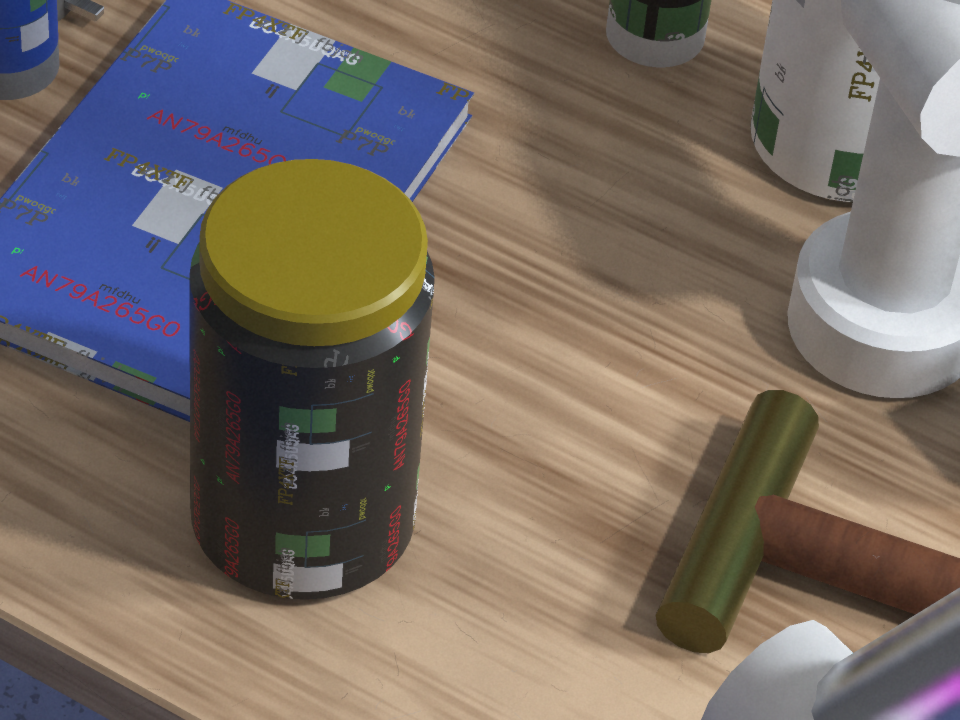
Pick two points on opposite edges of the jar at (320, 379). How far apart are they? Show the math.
Actual span ~ 8.1 cm
Edges: (190, 370), (425, 388)
Span in the image = sqrt((425 - 190)**2 + (388 - 370)**2) = 236 px
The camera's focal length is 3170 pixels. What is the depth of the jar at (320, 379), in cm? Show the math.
Distance = focal length * actual span / span in the image = 3170 * 8.1 / 236 = 108.8 cm
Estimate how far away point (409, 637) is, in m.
1.134
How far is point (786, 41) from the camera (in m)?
1.250
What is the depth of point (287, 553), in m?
1.115
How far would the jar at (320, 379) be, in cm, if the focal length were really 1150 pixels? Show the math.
Distance = focal length * actual span / span in the image = 1150 * 8.1 / 236 = 39.5 cm
